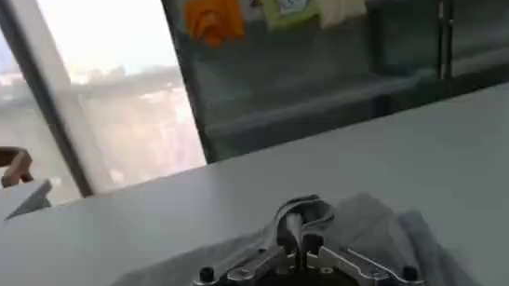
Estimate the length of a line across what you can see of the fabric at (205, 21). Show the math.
True size ≈ 18.4 cm
Endpoints: (186, 25), (241, 14)
Size in the image = √((241 - 186)² + (25 - 14)²) = 56 px
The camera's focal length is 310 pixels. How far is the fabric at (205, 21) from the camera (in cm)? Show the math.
Depth = focal length × true size / size in the image = 310 × 18.4 / 56 = 101.9 cm
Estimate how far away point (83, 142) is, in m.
1.59
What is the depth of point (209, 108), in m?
1.41
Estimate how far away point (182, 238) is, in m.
0.39
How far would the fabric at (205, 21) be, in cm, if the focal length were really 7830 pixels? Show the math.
Depth = focal length × true size / size in the image = 7830 × 18.4 / 56 = 2572.7 cm
